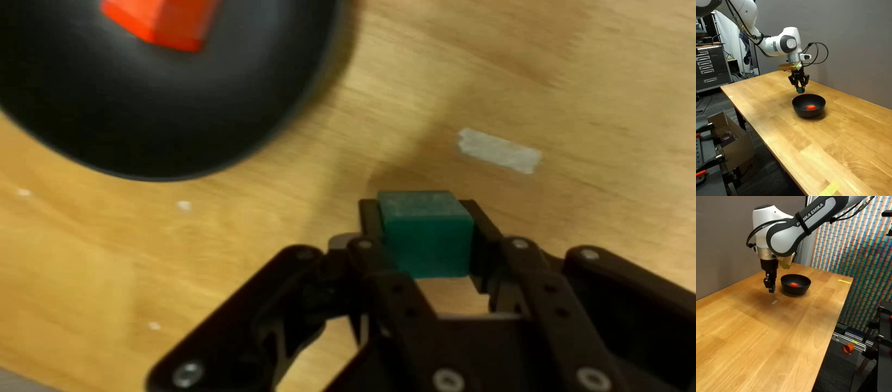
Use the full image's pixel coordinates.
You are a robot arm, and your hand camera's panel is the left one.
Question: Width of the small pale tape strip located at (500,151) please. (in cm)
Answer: 1.3 cm

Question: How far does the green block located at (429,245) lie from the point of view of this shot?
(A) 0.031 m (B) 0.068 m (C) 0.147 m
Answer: (C)

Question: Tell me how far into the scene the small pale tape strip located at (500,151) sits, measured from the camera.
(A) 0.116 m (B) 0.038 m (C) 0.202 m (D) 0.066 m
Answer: (C)

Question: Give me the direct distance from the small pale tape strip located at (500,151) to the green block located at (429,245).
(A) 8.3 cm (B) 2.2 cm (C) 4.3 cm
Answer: (A)

